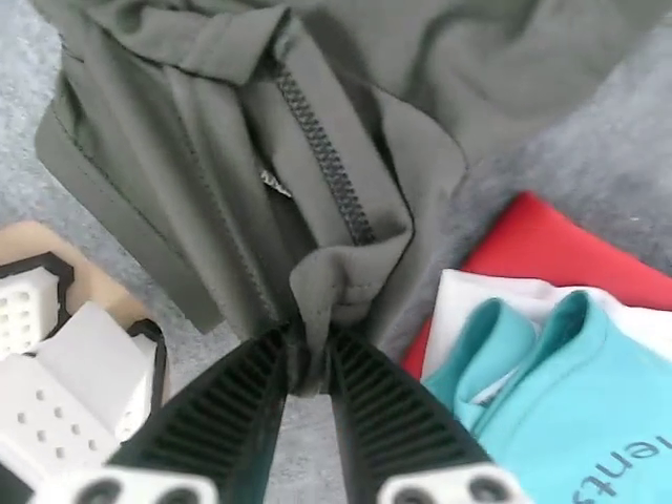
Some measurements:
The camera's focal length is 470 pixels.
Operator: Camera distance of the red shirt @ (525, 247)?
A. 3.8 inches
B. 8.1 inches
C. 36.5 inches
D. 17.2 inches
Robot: B
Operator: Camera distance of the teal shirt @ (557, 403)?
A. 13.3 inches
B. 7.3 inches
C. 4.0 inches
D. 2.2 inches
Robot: B
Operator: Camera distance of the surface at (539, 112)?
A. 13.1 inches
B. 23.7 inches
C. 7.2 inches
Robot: C
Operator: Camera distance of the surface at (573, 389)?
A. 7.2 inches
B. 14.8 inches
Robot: A
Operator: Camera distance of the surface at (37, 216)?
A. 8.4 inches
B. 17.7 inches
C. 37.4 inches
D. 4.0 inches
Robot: A
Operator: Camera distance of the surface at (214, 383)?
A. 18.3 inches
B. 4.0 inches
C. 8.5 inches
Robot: B
